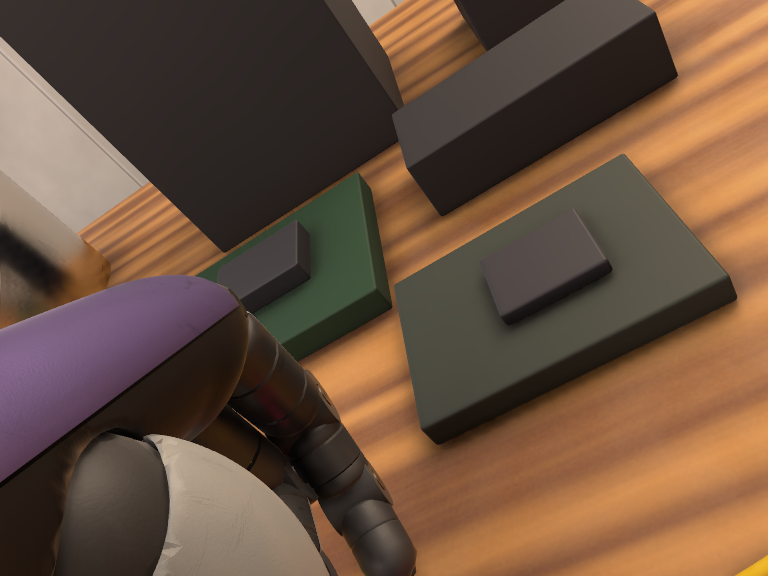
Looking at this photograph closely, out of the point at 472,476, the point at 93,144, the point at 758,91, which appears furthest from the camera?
the point at 93,144

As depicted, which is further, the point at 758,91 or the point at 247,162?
the point at 247,162

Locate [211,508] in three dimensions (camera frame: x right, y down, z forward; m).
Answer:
(-0.033, 0.042, 0.124)

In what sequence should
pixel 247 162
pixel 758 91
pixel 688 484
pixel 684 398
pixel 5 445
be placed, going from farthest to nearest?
1. pixel 247 162
2. pixel 758 91
3. pixel 684 398
4. pixel 688 484
5. pixel 5 445

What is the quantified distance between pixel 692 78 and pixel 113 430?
0.412 m

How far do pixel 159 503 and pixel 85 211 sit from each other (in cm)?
207.5

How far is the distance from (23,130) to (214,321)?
193.9cm

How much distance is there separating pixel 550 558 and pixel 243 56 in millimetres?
436

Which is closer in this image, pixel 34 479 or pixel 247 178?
pixel 34 479

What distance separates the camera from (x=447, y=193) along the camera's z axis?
0.462m

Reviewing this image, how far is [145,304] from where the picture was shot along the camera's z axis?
0.540ft

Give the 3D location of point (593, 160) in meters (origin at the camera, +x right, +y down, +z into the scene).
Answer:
(0.134, -0.082, 0.420)

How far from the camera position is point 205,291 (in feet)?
0.635

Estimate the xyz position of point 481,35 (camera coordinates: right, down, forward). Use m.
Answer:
(0.085, -0.219, 0.571)

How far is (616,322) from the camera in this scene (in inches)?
12.00

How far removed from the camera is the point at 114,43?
51.5cm

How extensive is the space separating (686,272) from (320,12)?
1.164 ft

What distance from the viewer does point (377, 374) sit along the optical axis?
0.403 meters

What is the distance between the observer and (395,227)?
0.501m

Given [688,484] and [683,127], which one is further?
[683,127]

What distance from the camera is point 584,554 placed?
0.862ft

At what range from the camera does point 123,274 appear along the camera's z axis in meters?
0.768

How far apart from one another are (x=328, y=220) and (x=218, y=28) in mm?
173
